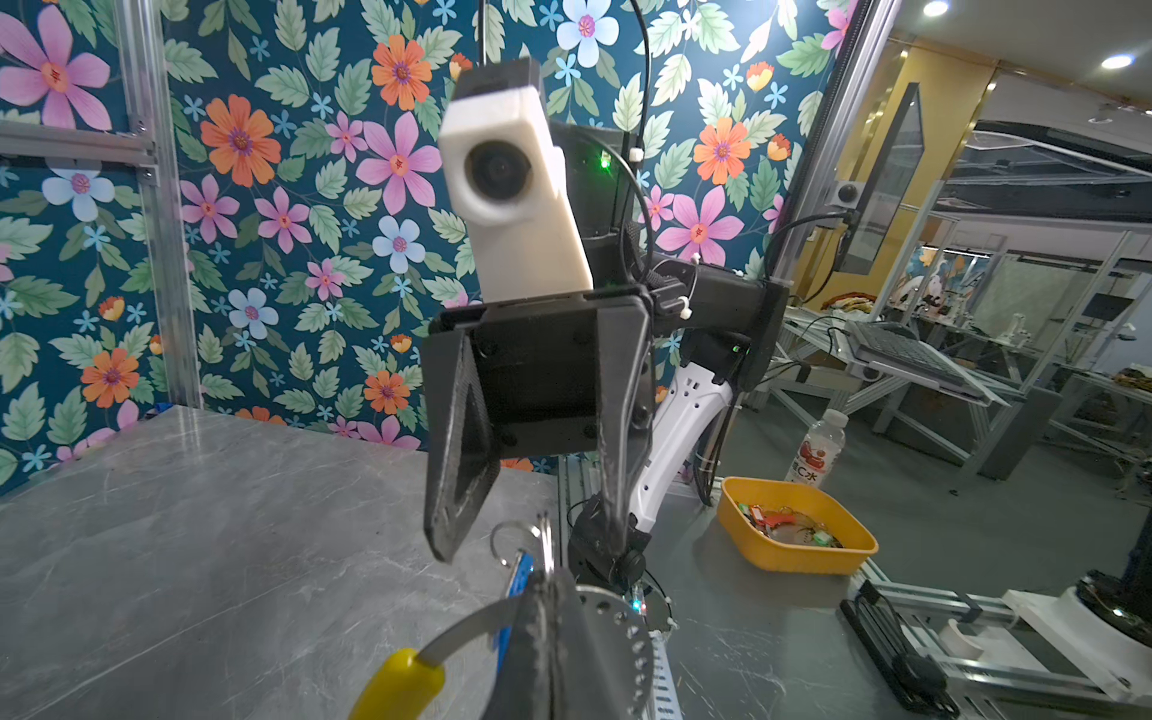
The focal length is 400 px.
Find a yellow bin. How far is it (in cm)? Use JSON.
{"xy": [774, 556], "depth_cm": 64.2}
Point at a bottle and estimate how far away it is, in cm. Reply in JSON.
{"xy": [822, 446], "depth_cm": 81.7}
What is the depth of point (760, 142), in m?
0.633
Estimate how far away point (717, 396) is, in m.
0.472
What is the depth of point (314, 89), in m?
0.613
